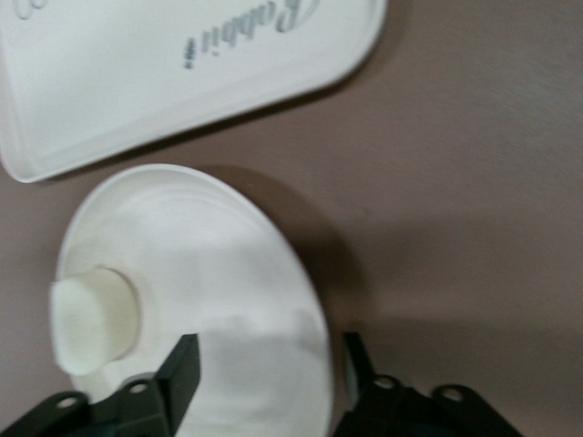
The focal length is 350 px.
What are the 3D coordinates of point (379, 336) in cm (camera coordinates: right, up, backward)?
(4.1, -5.6, -16.9)

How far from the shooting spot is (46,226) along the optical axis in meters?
0.281

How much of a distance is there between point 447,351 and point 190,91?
186 mm

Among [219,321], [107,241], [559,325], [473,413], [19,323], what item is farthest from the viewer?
[19,323]

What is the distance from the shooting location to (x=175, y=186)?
20.2cm

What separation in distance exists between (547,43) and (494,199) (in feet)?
0.198

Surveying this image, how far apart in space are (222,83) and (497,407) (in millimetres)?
201

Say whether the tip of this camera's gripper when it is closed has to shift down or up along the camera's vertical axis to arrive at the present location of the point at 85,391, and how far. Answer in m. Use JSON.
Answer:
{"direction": "down", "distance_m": 0.062}

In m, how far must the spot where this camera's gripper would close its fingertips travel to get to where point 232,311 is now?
0.042

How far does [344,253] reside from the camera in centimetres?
17.2

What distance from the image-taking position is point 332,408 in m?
0.183

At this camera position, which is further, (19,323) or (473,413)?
(19,323)

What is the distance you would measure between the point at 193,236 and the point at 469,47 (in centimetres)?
16.4

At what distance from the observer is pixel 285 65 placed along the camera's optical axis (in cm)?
16.8

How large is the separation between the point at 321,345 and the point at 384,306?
0.120 feet

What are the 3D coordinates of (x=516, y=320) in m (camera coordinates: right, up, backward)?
(0.091, -0.041, -0.143)

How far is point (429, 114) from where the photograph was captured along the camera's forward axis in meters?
0.150

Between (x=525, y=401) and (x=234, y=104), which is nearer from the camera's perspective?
(x=525, y=401)

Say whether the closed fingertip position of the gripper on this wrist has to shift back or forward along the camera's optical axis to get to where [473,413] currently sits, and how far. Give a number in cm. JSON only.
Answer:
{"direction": "back", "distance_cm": 6.8}

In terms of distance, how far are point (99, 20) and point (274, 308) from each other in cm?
21.3

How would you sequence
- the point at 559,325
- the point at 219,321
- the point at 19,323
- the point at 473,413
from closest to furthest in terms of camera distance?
1. the point at 473,413
2. the point at 559,325
3. the point at 219,321
4. the point at 19,323

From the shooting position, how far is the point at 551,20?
0.129 metres

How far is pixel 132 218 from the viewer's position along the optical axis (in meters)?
0.222

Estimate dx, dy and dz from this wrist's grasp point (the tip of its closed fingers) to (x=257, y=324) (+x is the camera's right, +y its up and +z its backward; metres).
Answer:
(-0.009, 0.003, -0.027)

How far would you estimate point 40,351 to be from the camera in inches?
11.97

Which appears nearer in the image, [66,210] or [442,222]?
[442,222]

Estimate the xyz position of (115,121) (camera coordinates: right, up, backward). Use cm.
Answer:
(-11.6, 6.4, -22.7)
